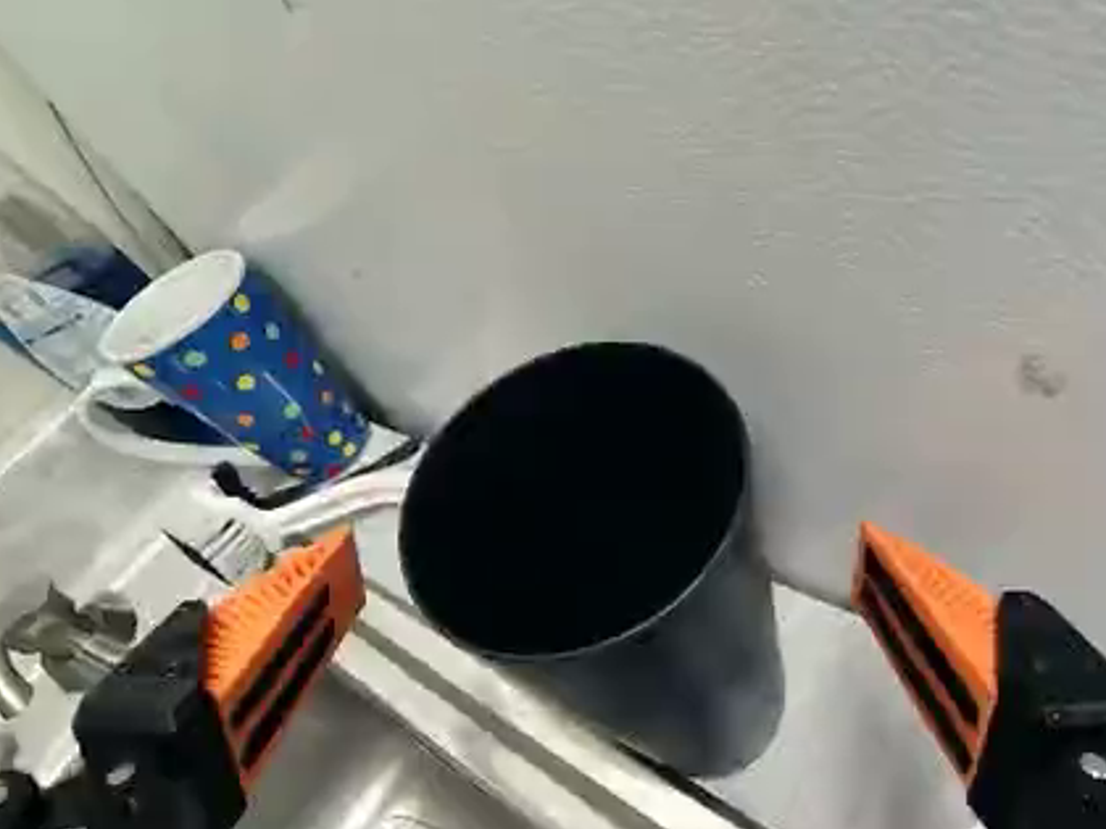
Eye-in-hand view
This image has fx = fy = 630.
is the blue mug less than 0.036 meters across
No.
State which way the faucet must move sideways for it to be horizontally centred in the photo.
Right.
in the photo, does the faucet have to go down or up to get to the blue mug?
Up.
